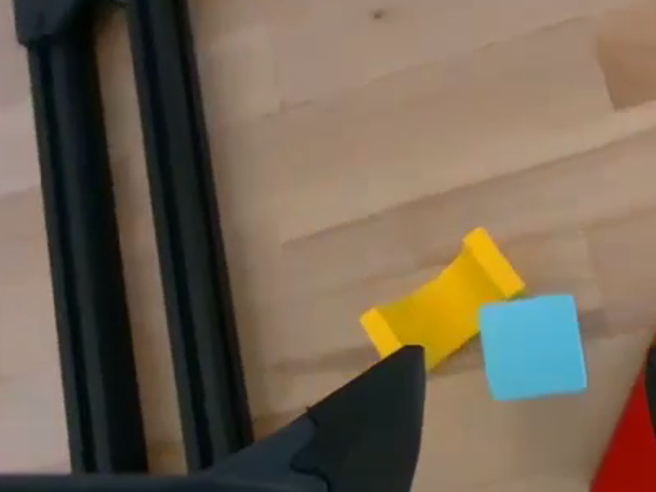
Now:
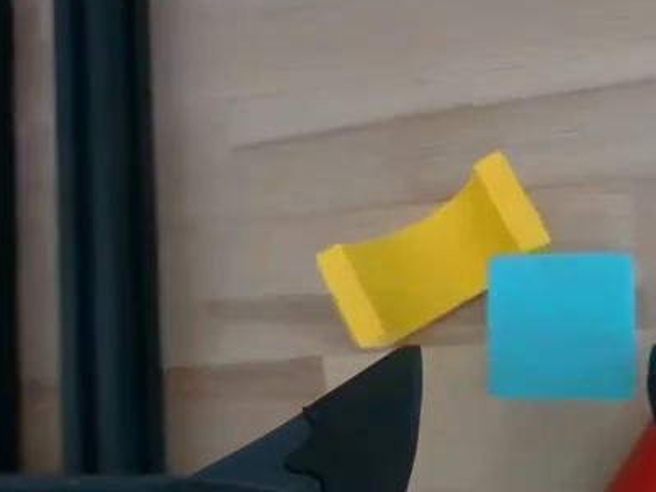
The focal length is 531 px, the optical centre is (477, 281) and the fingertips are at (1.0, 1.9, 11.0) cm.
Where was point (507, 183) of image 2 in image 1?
[489, 249]
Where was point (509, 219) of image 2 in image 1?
[493, 274]
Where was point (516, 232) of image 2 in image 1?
[499, 283]
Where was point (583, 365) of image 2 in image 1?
[547, 371]
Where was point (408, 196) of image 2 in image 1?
[417, 265]
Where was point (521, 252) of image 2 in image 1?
[503, 298]
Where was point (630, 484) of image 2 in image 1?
[612, 455]
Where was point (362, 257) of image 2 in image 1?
[392, 314]
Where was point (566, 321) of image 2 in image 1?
[532, 344]
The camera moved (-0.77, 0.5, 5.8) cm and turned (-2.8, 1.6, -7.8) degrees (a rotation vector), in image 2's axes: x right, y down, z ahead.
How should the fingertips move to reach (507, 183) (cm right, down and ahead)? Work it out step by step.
In image 1: (489, 249)
Lens distortion: small
Without the rotation = (489, 249) rotated by (2.8, -1.6, 7.8) degrees = (480, 224)
Shift in y = 224 - 183 = 41 px
Pixels from centre = 224 - 281 = -57 px
Depth = (focal length * move down - pixels from centre * move ahead) / shift = (531 * 0.5 - (-57) * 5.8) / 41 = (265.5 - (-330.6)) / 41 = 596.1 / 41 = 14.5 cm
Right of the camera = (x - centre x) * depth / focal length = (507 - 477) * 14.5 / 531 = 0.8 cm
Down from the camera = (y - centre y) * depth / focal length = (183 - 281) * 14.5 / 531 = -2.7 cm
From the fingertips = (right, down, depth) - fingertips = (0.8, -2.7, 14.5) - (1.0, 1.9, 11.0) = (-0.2, -4.6, 3.5) cm
Would closing now pinch that exact spot? no
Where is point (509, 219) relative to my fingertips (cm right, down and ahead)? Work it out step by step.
In image 1: (493, 274)
Lens distortion: small
Without the rotation = (493, 274) rotated by (2.8, -1.6, 7.8) degrees = (481, 249)
Shift in y = 249 - 219 = 30 px
Pixels from centre = 249 - 281 = -32 px
Depth = (focal length * move down - pixels from centre * move ahead) / shift = (531 * 0.5 - (-32) * 5.8) / 30 = (265.5 - (-185.6)) / 30 = 451.1 / 30 = 15.0 cm
Right of the camera = (x - centre x) * depth / focal length = (509 - 477) * 15.0 / 531 = 0.9 cm
Down from the camera = (y - centre y) * depth / focal length = (219 - 281) * 15.0 / 531 = -1.8 cm
From the fingertips = (right, down, depth) - fingertips = (0.9, -1.8, 15.0) - (1.0, 1.9, 11.0) = (-0.1, -3.7, 4.0) cm
Would closing now pinch that exact spot? no
